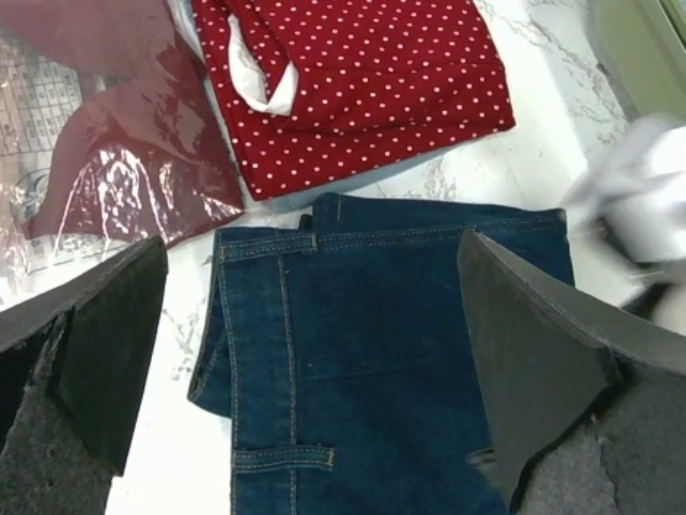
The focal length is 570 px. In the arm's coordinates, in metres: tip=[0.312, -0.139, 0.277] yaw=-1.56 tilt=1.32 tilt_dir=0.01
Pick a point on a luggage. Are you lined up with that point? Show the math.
Luggage: pixel (648, 32)
Spot straight below the gripper: (313, 362)
Error right in the image ≈ 0.232 m
Error up in the image ≈ 0.210 m
Image right, in the arm's axes = (cos(yaw), sin(yaw)) = (cos(-1.56), sin(-1.56)) = (0.011, -1.000)
Image up, in the arm's axes = (-sin(yaw), cos(yaw)) = (1.000, 0.011)
Move = error right × image right + error up × image up = 0.232 × (0.011, -1.000) + 0.210 × (1.000, 0.011) = (0.213, -0.230) m
Target = tip + move = (0.312, -0.139) + (0.213, -0.230) = (0.525, -0.369) m
Distance to move = √(0.213² + (-0.230)²) = 0.313 m
Lined up (within 0.02 m)? 0.313 ≥ 0.02, so no
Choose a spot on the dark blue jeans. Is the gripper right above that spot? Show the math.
Dark blue jeans: pixel (336, 365)
Spot straight below the gripper: (313, 362)
Error right in the image ≈ 0.015 m
Error up in the image ≈ -0.001 m
Image right, in the arm's axes = (cos(yaw), sin(yaw)) = (cos(-1.56), sin(-1.56)) = (0.011, -1.000)
Image up, in the arm's axes = (-sin(yaw), cos(yaw)) = (1.000, 0.011)
Move = error right × image right + error up × image up = 0.015 × (0.011, -1.000) + (-0.001) × (1.000, 0.011) = (-0.001, -0.015) m
Target = tip + move = (0.312, -0.139) + (-0.001, -0.015) = (0.311, -0.154) m
Distance to move = √((-0.001)² + (-0.015)²) = 0.015 m
Lined up (within 0.02 m)? 0.015 < 0.02, so yes
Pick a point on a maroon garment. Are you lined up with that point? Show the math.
Maroon garment: pixel (142, 167)
Spot straight below the gripper: (313, 362)
Error right in the image ≈ -0.123 m
Error up in the image ≈ 0.136 m
Image right, in the arm's axes = (cos(yaw), sin(yaw)) = (cos(-1.56), sin(-1.56)) = (0.011, -1.000)
Image up, in the arm's axes = (-sin(yaw), cos(yaw)) = (1.000, 0.011)
Move = error right × image right + error up × image up = -0.123 × (0.011, -1.000) + 0.136 × (1.000, 0.011) = (0.135, 0.124) m
Target = tip + move = (0.312, -0.139) + (0.135, 0.124) = (0.447, -0.015) m
Distance to move = √(0.135² + 0.124²) = 0.183 m
Lined up (within 0.02 m)? 0.183 ≥ 0.02, so no
